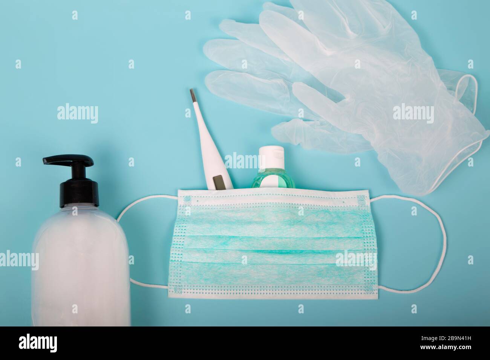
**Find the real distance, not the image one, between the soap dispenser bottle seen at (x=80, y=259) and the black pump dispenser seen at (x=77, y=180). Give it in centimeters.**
Just about 6cm.

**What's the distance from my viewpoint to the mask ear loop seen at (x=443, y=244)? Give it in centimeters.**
Roughly 54cm.

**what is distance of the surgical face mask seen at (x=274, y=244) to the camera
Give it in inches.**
I'd say 21in.

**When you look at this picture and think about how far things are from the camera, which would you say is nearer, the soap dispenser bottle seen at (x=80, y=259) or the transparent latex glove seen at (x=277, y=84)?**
The nearer one is the soap dispenser bottle.

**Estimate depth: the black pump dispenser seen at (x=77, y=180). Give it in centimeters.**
Somewhere near 49cm.

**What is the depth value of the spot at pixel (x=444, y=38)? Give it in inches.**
Roughly 22in from the viewpoint.

